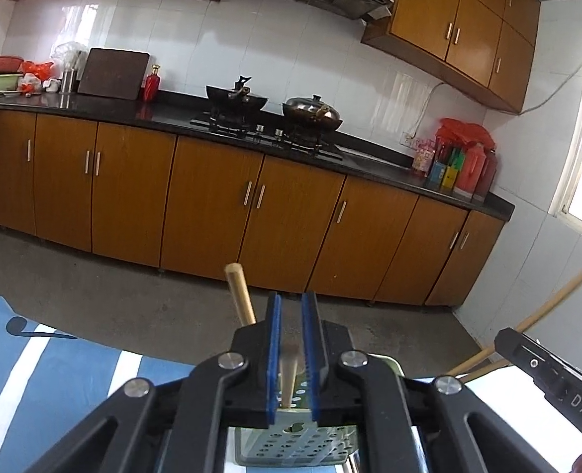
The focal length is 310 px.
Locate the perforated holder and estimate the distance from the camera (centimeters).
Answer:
[292, 446], 24.1 centimeters

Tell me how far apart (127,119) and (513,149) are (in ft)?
7.446

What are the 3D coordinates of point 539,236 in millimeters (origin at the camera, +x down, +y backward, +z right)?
(11, -1352, 1457)

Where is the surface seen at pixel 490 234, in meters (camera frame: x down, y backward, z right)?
(-0.003, -1.649, 1.271)

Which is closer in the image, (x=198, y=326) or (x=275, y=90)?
(x=198, y=326)

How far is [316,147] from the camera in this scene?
4.748ft

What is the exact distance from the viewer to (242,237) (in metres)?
1.425

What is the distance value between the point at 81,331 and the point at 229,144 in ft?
3.294

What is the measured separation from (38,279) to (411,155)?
7.751 feet

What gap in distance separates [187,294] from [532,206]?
2.032m

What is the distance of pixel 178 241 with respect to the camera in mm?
1385

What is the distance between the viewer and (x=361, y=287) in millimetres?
1665

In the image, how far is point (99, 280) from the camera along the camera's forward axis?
1281 mm

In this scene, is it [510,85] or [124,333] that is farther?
[510,85]

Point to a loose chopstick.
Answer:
[289, 374]

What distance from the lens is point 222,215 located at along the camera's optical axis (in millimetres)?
1360

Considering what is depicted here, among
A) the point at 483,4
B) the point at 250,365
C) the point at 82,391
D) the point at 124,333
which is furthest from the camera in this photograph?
the point at 483,4

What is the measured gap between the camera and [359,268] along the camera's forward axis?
160.5cm

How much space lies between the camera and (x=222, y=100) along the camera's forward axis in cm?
131.7
